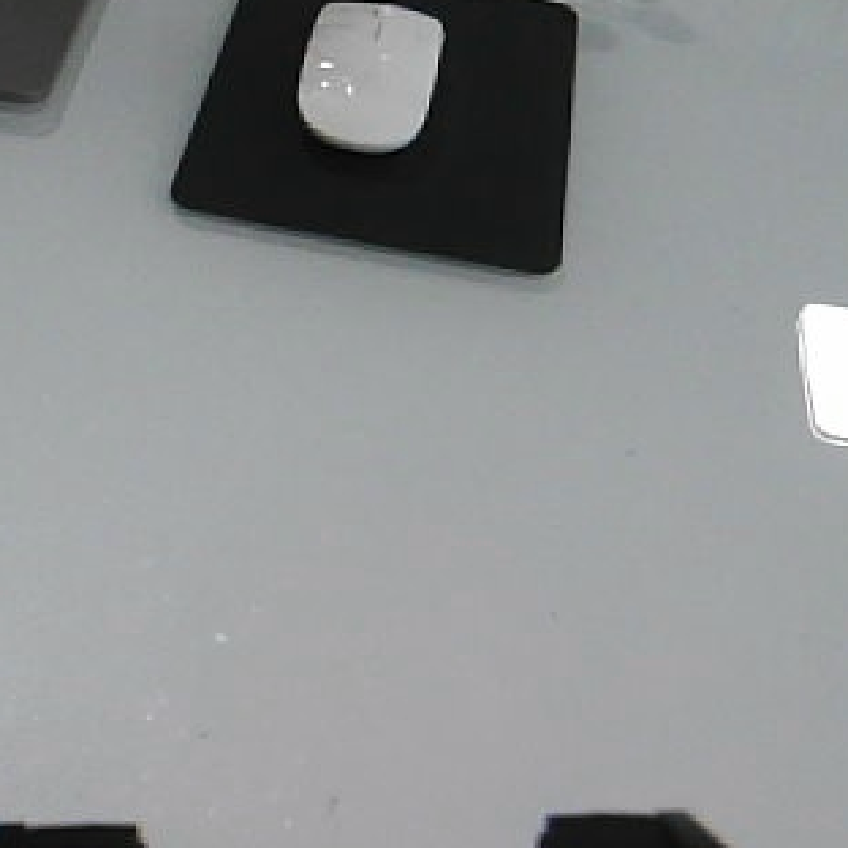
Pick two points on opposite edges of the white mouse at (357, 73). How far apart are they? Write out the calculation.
Real size ~ 5.6 cm
Edge pixels: (306, 62), (430, 90)
Apparent size = sqrt((430 - 306)**2 + (90 - 62)**2) = 127 px
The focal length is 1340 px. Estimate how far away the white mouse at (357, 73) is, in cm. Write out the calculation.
Distance from the camera = focal length * real size / apparent size = 1340 * 5.6 / 127 = 59.1 cm
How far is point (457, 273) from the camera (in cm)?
54.5
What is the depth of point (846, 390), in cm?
52.9
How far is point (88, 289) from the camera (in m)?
0.517
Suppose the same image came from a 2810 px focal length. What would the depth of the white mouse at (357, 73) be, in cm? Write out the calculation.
Distance from the camera = focal length * real size / apparent size = 2810 * 5.6 / 127 = 123.9 cm
